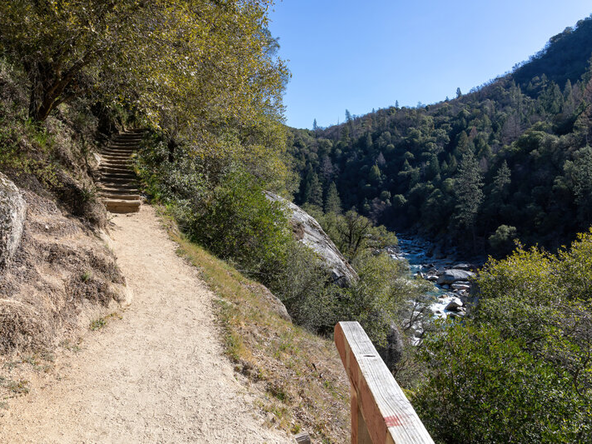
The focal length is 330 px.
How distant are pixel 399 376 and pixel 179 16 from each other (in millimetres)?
18029

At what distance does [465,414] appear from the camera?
703cm

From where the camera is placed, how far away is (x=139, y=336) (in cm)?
548

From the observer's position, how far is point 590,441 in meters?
5.91

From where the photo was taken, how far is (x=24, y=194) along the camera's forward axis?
5424 millimetres

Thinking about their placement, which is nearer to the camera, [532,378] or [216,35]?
[532,378]

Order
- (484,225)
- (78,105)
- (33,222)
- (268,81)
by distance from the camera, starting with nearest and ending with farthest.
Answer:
(33,222) → (268,81) → (78,105) → (484,225)

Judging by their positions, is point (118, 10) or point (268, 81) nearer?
point (118, 10)

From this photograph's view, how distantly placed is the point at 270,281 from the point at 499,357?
824cm

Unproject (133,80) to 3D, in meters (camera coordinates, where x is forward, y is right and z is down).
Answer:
(6.99, -3.49, -3.03)

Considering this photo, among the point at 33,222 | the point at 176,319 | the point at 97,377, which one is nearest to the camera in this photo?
the point at 97,377

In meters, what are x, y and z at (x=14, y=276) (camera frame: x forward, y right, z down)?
(4.18, -3.66, 0.71)

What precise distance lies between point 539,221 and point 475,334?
5307 centimetres

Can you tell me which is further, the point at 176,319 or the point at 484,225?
the point at 484,225

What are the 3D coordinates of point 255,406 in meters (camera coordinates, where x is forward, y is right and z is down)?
(4.66, -0.58, 2.61)

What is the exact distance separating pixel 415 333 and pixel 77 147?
82.1 feet

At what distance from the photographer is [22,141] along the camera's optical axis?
6.58m

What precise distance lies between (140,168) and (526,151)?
71212mm

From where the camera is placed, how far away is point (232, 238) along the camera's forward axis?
12.2 metres

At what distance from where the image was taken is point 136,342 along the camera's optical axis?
529 centimetres

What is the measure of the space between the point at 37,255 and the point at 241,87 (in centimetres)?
686

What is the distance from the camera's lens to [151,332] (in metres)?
5.70

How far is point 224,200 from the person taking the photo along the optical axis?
12490 mm
